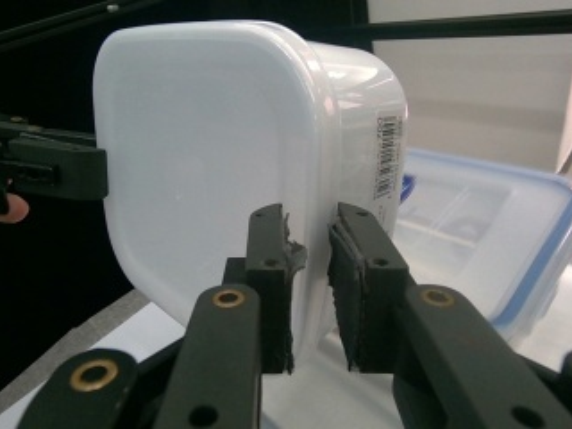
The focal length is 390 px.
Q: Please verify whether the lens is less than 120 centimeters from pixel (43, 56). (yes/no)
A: Yes.
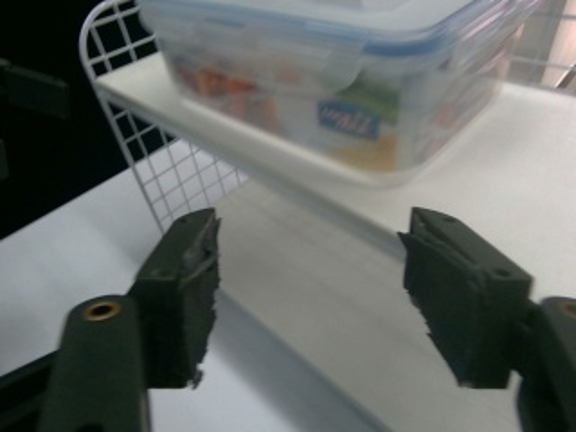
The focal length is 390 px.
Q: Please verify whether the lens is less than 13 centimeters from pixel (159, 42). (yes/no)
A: No.
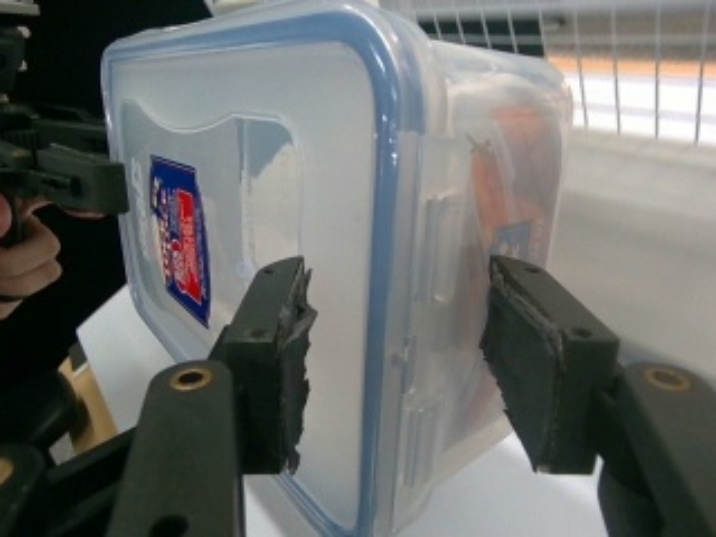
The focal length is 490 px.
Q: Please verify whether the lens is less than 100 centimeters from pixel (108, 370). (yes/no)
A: Yes.
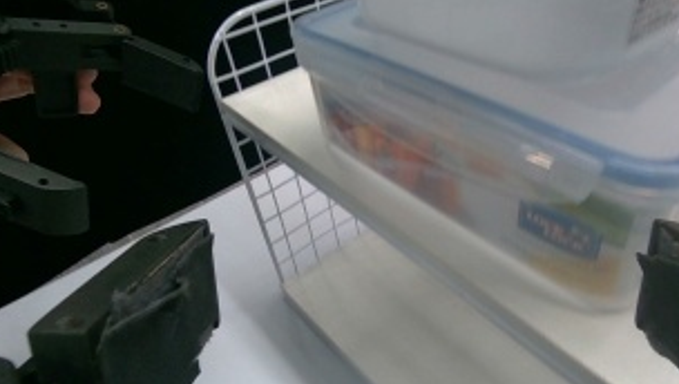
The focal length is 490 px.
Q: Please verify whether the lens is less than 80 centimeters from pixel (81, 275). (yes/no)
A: Yes.
